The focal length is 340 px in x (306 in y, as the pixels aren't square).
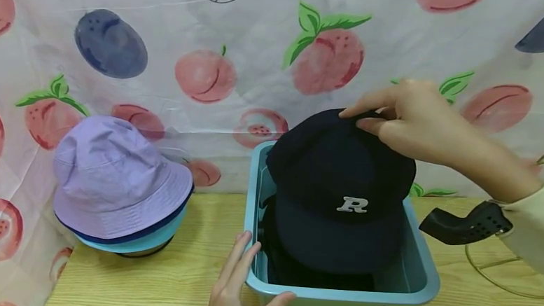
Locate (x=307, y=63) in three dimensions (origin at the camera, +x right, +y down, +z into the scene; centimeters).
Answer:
(4.9, -14.2, 52.2)

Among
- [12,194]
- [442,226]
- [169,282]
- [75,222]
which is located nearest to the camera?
[442,226]

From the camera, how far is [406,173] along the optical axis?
0.426m

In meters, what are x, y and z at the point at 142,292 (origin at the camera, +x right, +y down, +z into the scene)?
(-0.224, 0.269, 0.536)

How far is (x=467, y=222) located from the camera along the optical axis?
306mm

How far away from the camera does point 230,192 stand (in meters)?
0.740

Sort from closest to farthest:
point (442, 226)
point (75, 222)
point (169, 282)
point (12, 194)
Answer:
point (442, 226)
point (12, 194)
point (75, 222)
point (169, 282)

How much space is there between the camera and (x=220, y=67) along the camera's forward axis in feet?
1.674

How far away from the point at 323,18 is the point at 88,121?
0.358 m

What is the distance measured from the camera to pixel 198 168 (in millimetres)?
669

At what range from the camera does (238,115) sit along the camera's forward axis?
0.572m

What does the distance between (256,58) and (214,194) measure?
36.0cm

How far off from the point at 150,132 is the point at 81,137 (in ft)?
0.528

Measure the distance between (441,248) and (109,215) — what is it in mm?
565

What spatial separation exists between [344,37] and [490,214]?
0.316 meters

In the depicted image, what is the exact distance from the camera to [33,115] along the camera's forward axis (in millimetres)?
526

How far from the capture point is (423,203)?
0.699 m

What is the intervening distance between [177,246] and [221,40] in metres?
0.414

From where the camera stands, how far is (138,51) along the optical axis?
481 mm

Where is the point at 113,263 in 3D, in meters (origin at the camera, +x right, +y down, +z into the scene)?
(-0.298, 0.230, 0.577)

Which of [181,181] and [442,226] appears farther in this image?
[181,181]

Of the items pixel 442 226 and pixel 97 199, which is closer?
pixel 442 226
